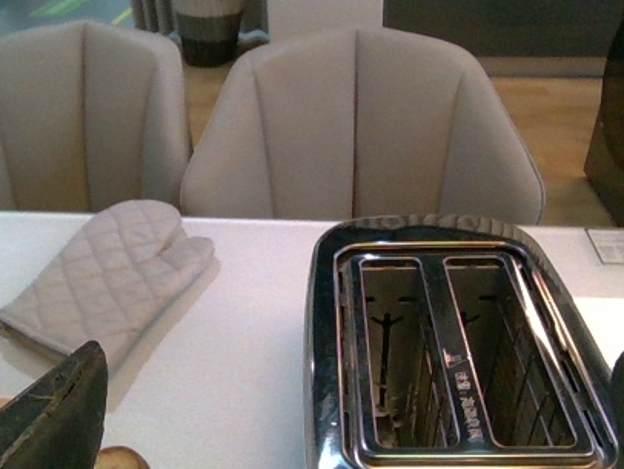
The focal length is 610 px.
Tell me the distance from the viewpoint to the surface at x=504, y=343.
A. 15 inches
B. 10 inches
=> A.
Say the depth of the surface at x=355, y=365.
A. 19 inches
B. 31 inches
C. 12 inches
=> C.
Say the depth of the surface at x=262, y=146.
A. 52 inches
B. 23 inches
C. 35 inches
=> C.
What depth would a depth sensor at the camera report for the surface at x=309, y=68?
A. 68 inches
B. 256 inches
C. 132 inches
D. 35 inches
=> D.
Could you check which is nearer to the camera, the surface at x=71, y=379 or the surface at x=329, y=197?
A. the surface at x=71, y=379
B. the surface at x=329, y=197
=> A.
Along the viewing direction, how far away is the surface at x=222, y=200?
A. 33 inches
B. 82 inches
C. 52 inches
=> A.
